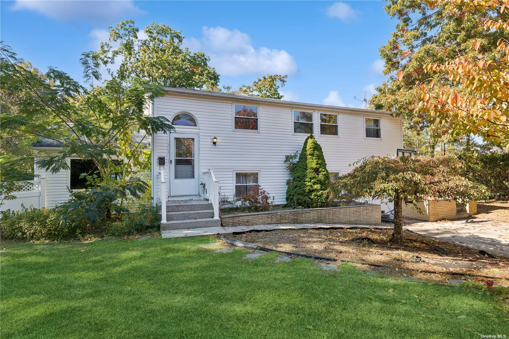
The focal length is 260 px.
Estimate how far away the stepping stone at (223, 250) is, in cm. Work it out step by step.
Edges: (215, 251), (232, 250)
Real size ≈ 34.6 cm
Size in pixels = √((232 − 215)² + (251 − 250)²) = 17 px
Distance from the camera = focal length × real size / size in pixels = 260 × 34.6 / 17 = 529.2 cm
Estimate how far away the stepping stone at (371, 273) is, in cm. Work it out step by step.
Edges: (365, 270), (379, 274)
Real size ≈ 21.8 cm
Size in pixels = √((379 − 365)² + (274 − 270)²) = 15 px
Distance from the camera = focal length × real size / size in pixels = 260 × 21.8 / 15 = 377.9 cm
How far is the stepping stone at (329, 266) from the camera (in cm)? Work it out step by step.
Edges: (319, 265), (337, 268)
Real size ≈ 30.7 cm
Size in pixels = √((337 − 319)² + (268 − 265)²) = 18 px
Distance from the camera = focal length × real size / size in pixels = 260 × 30.7 / 18 = 443.4 cm
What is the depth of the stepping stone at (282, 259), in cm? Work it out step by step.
Edges: (276, 259), (291, 258)
Real size ≈ 28.7 cm
Size in pixels = √((291 − 276)² + (259 − 258)²) = 15 px
Distance from the camera = focal length × real size / size in pixels = 260 × 28.7 / 15 = 497.5 cm
